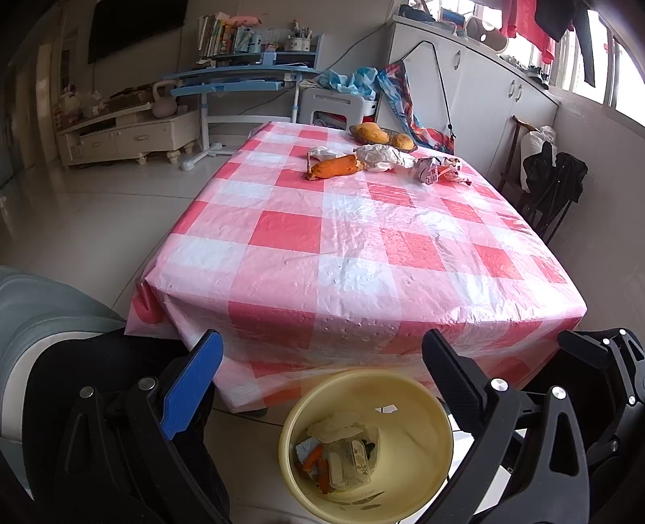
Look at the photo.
(1) What's the depth of pixel (325, 408) in this frame, in cm? Answer in JSON.
Solution: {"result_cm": 37.0}
(2) So how far away from us is pixel (212, 63) in this picture, in cm? Answer in JSON.
Solution: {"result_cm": 101.1}
(3) Say which is more distant from the camera: pixel (485, 102) or pixel (489, 148). Answer in JSON.
Solution: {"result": "pixel (489, 148)"}
(4) Compare pixel (289, 329) with pixel (421, 390): which one is closer to the camera? Answer in JSON.
Solution: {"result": "pixel (289, 329)"}
(5) please estimate depth for pixel (170, 379)
Report lengths in cm. Answer in JSON.
Solution: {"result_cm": 6.7}
